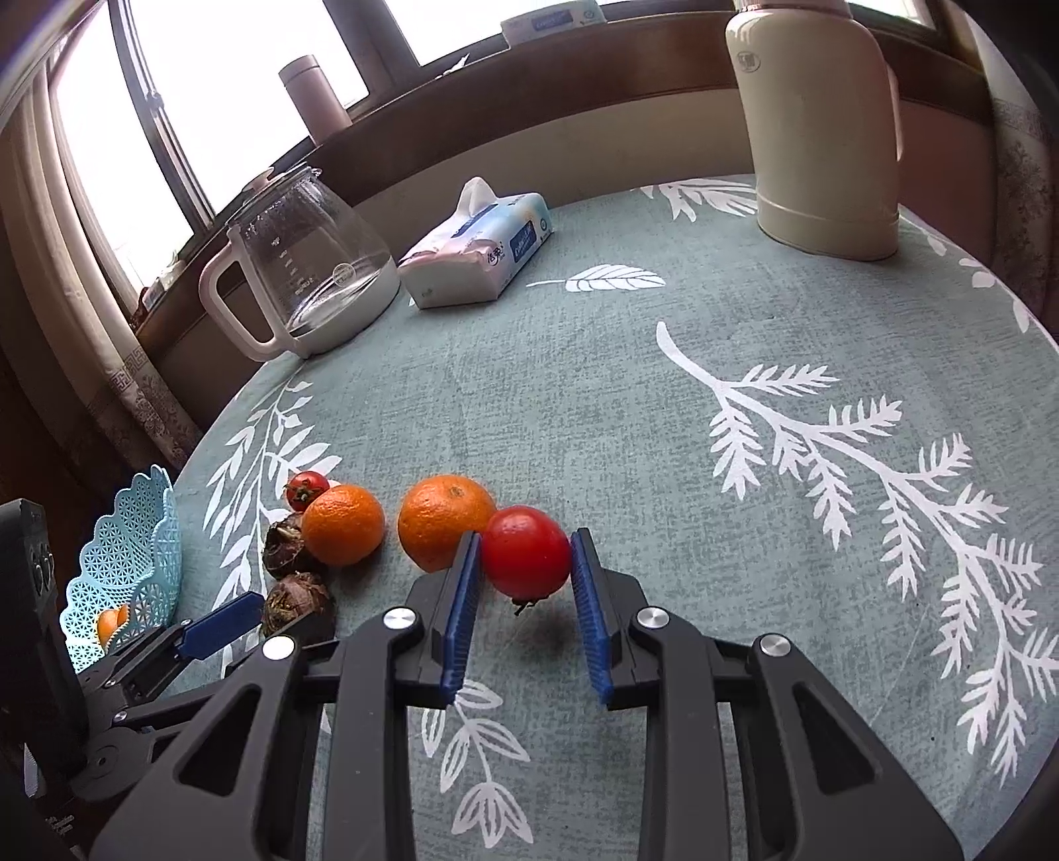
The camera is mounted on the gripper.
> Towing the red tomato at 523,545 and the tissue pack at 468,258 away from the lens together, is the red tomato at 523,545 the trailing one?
yes
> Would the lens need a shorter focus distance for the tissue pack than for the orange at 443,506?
no
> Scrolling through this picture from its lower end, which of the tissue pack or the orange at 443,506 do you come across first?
the orange
